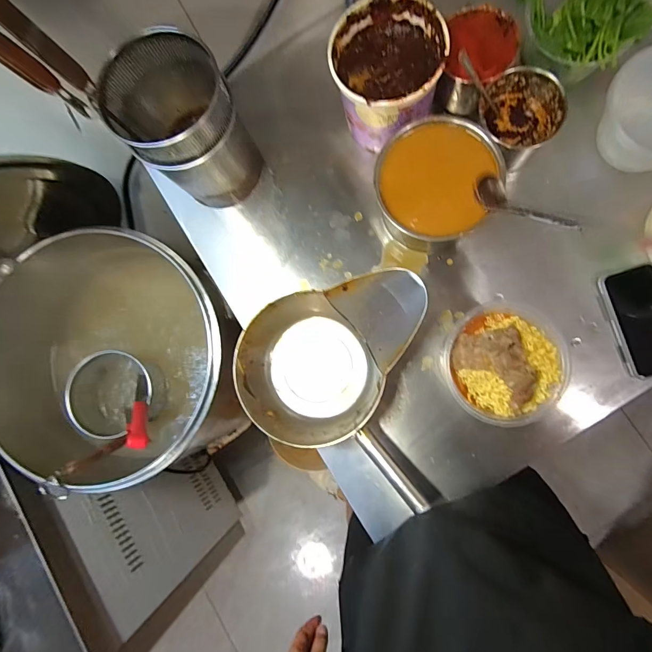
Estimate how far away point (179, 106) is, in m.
0.482
